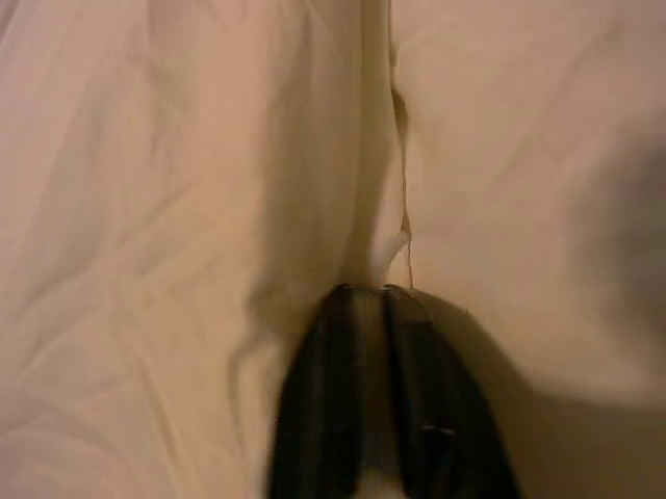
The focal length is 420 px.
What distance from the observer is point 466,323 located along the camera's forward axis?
0.314 feet

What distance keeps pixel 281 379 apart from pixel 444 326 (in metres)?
0.040

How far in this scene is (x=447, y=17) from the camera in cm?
9.4

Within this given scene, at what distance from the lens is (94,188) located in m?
0.123

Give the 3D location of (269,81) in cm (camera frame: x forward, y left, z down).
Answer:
(9.2, 1.4, -3.6)

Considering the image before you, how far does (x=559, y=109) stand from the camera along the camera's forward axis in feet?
0.264

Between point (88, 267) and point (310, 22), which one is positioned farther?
point (88, 267)

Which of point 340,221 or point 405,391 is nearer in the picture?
point 405,391

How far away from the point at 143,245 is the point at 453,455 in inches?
3.52

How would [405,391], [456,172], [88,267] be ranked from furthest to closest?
[88,267]
[456,172]
[405,391]

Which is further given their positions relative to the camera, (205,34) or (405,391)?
(205,34)

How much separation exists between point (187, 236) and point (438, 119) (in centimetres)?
6.6

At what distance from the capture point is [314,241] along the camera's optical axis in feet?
0.322

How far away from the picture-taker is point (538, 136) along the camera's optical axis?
0.083 metres

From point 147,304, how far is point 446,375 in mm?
79

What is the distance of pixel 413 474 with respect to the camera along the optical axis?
69 millimetres

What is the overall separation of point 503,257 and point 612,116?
3.3 cm

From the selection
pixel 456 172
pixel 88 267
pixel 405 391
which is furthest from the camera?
pixel 88 267

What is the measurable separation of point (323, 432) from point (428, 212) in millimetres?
55

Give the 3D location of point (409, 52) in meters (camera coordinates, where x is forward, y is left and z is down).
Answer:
(0.100, -0.018, -0.046)

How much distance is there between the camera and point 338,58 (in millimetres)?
96

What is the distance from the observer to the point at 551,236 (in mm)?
83

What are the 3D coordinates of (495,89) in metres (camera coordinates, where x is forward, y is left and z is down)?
(0.089, -0.034, -0.033)
